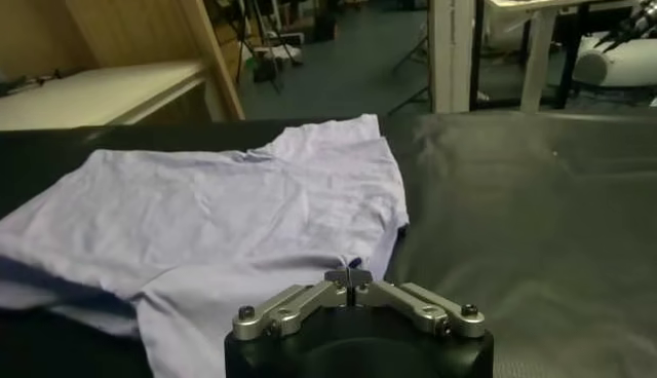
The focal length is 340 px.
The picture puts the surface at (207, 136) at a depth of 596 mm.
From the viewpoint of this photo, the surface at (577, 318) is 232 mm away.
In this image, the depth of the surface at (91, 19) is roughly 1446 mm.
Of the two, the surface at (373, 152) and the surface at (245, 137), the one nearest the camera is the surface at (373, 152).
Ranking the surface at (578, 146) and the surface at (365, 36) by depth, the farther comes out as the surface at (365, 36).
